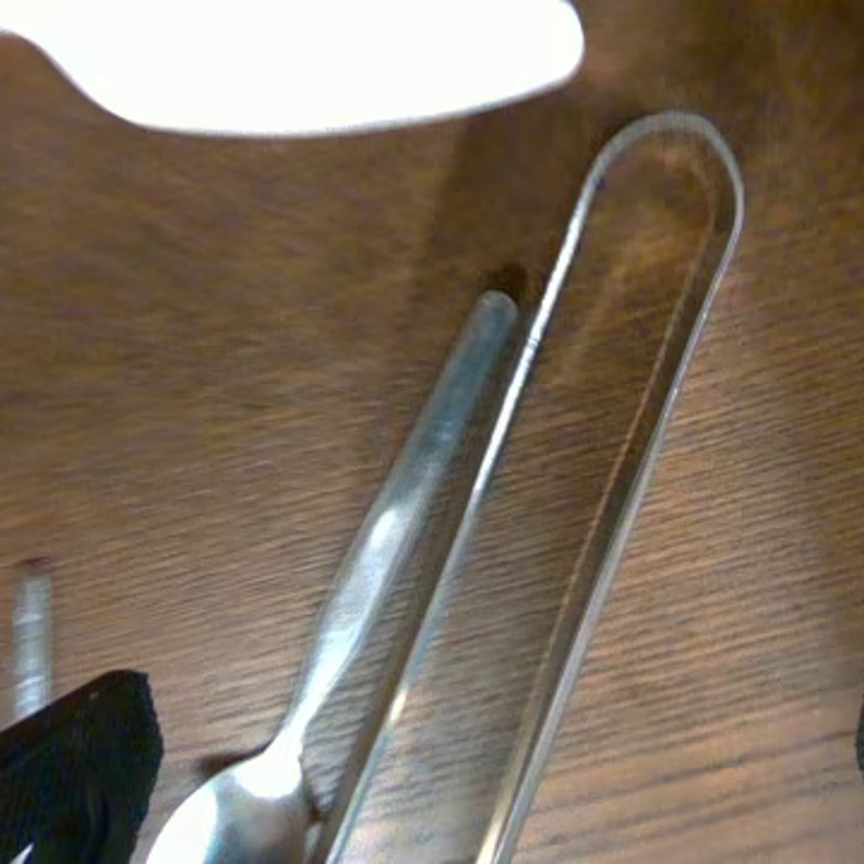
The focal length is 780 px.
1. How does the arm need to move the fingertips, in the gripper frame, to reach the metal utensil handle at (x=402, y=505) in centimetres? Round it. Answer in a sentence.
The metal utensil handle at (x=402, y=505) is 2 cm to the left, 0 cm up and 5 cm forward.
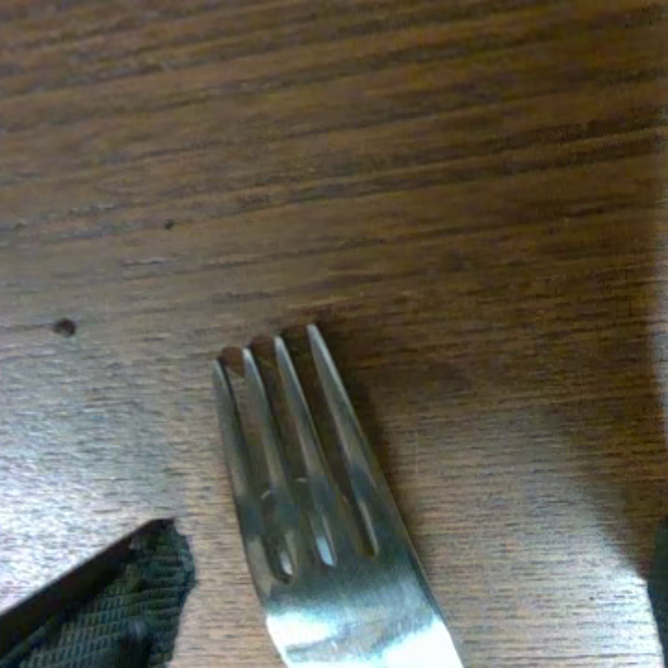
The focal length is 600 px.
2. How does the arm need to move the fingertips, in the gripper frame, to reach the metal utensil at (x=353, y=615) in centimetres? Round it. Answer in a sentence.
The metal utensil at (x=353, y=615) is 1 cm to the left, 1 cm down and 1 cm back.
